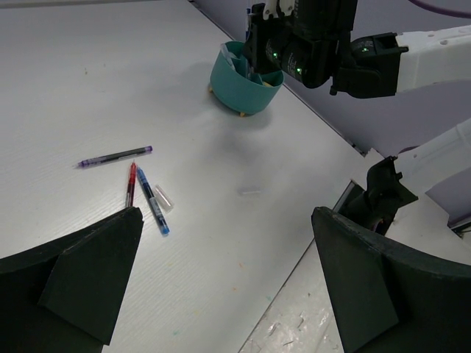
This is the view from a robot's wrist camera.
If this photo were printed on thin paper and viewed from the front, which side would the red pen at (129,195) be on, left or right?
A: left B: right
A
If the frame stays fixed, which way must the picture move to put the red pen at (129,195) in the centre, left or right?
A: left B: right
B
